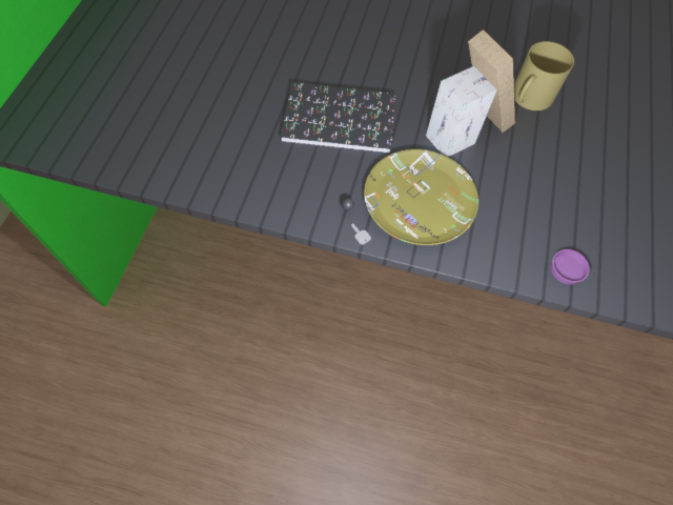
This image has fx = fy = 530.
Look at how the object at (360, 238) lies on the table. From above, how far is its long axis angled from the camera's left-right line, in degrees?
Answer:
roughly 55°
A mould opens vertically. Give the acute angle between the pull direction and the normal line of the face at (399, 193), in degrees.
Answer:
roughly 0°
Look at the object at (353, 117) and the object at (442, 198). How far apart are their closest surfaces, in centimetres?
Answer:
roughly 1.7 centimetres
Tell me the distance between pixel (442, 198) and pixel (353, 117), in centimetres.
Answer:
roughly 27.4 centimetres
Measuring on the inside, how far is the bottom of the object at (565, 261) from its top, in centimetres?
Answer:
roughly 1.6 centimetres
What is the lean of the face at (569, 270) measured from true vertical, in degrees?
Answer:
roughly 90°
